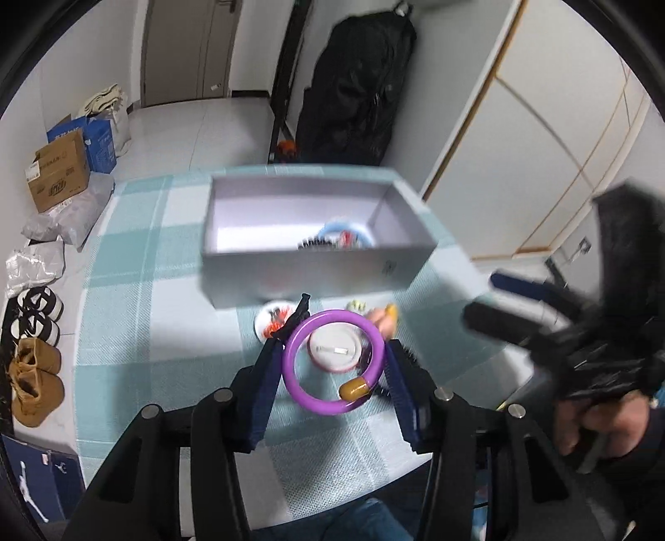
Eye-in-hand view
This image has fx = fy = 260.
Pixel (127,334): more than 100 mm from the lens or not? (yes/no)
Yes.
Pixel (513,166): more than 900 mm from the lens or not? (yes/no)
No.
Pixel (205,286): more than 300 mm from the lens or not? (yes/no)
No.
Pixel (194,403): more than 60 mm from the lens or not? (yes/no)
Yes.
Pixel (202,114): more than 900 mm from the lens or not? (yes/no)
Yes.
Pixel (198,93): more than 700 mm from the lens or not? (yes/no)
Yes.
